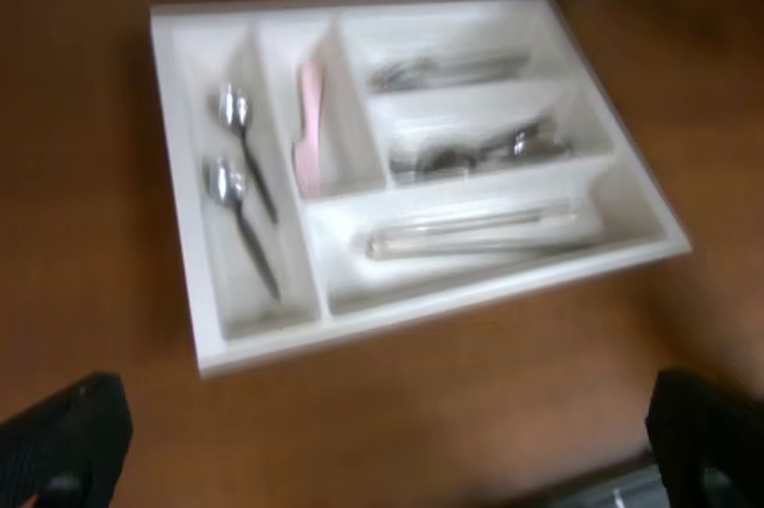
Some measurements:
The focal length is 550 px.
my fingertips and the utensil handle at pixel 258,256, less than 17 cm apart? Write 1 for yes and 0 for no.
0

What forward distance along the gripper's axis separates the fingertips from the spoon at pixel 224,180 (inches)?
14.5 in.

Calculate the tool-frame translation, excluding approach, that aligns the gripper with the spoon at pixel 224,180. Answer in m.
0.147 m left, 0.119 m down.

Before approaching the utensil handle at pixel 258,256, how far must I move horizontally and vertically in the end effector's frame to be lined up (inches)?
4.5 in left, 6.7 in down.

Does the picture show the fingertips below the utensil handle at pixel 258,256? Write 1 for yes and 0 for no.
1.

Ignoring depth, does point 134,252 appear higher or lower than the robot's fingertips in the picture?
Higher.

